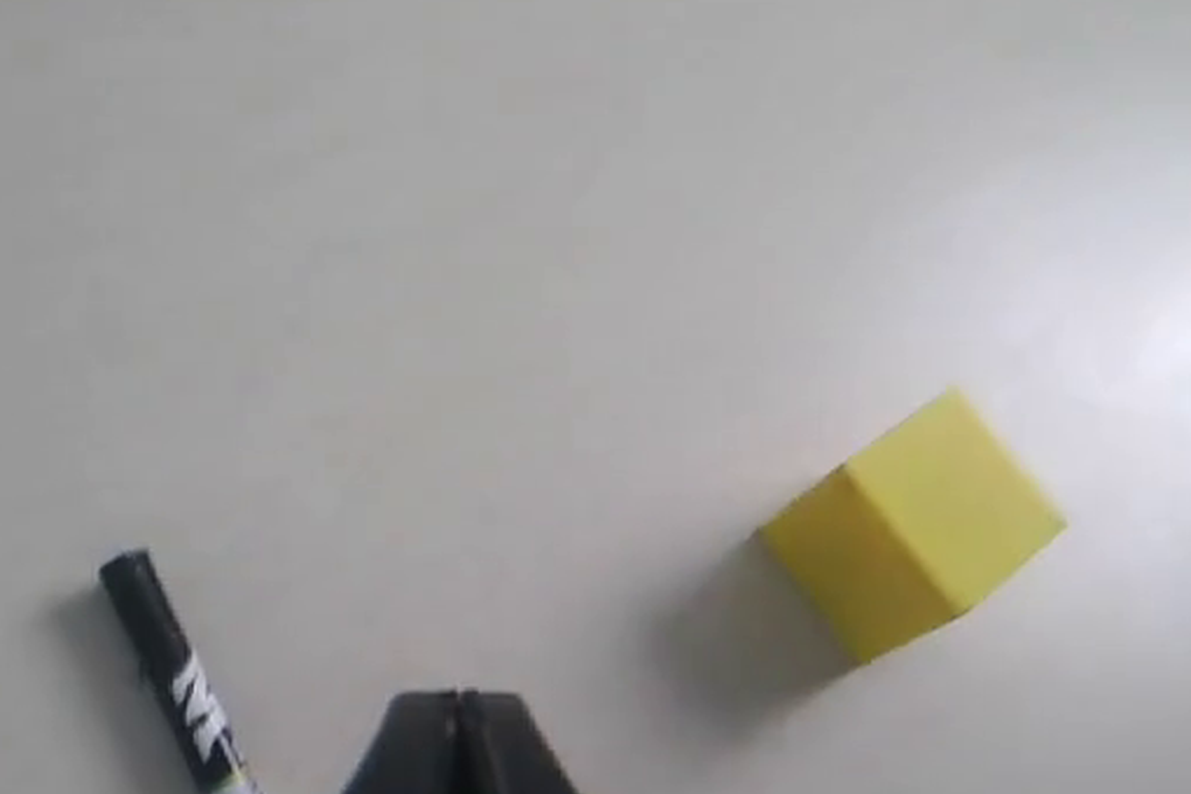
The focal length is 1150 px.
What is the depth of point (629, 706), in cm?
39.3
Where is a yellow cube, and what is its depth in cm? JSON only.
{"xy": [923, 524], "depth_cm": 37.2}
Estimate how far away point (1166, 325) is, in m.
0.544
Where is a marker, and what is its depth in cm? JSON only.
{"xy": [197, 718], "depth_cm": 35.1}
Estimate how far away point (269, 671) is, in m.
0.367
